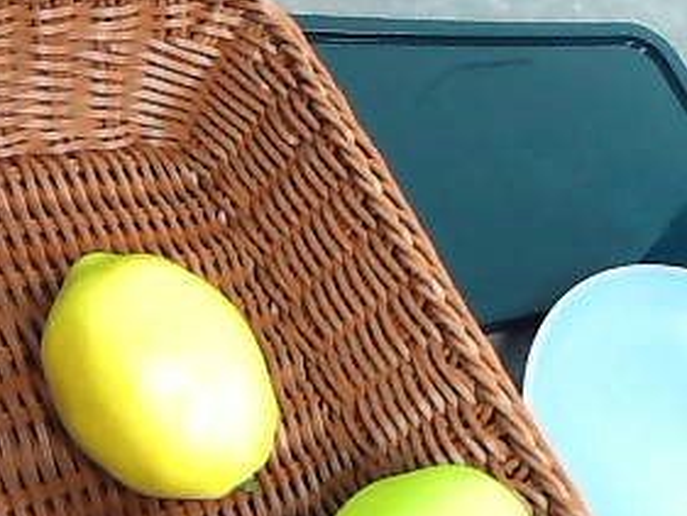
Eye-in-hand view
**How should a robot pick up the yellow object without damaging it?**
Grip it gently around its middle and lift it straight up.

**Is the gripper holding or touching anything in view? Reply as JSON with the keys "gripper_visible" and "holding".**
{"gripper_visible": false, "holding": null}

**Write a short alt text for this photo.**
Fruit in a woven basket

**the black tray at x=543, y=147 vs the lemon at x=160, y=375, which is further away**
black tray

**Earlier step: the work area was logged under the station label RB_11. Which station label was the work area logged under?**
The work area was logged under the station label RB_11.

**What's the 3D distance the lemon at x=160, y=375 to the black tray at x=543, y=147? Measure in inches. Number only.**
10.7

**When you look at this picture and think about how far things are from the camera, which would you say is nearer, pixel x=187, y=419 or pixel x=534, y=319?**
pixel x=187, y=419

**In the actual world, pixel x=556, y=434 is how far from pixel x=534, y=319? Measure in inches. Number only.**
2.0

